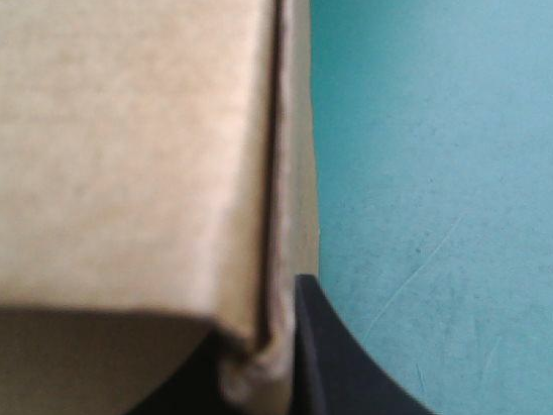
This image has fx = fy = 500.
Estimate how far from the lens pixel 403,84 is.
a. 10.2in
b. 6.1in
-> a.
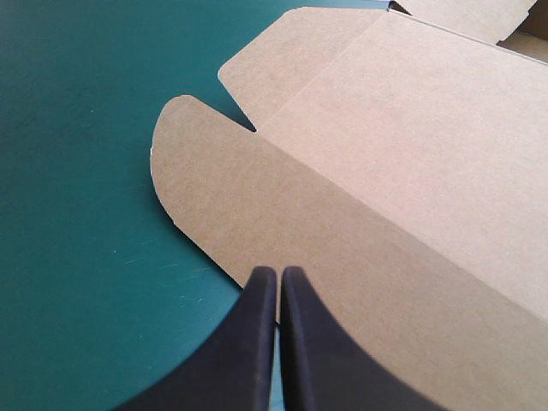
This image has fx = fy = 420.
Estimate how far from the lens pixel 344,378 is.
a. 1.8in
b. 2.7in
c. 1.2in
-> b.
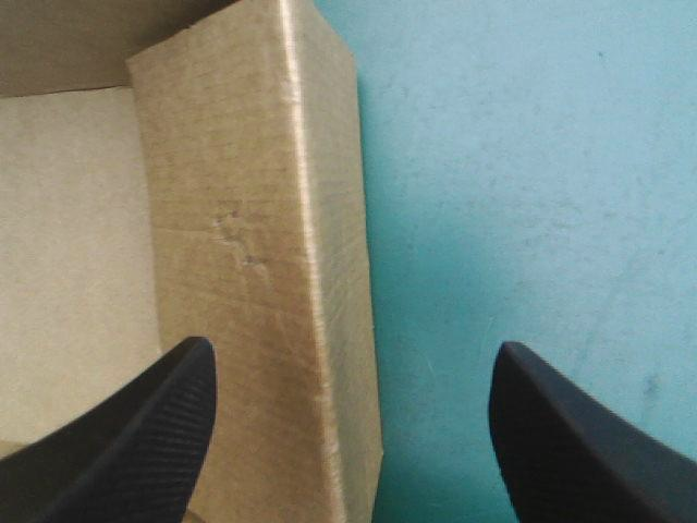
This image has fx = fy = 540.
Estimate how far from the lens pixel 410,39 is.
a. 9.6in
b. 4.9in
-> a.
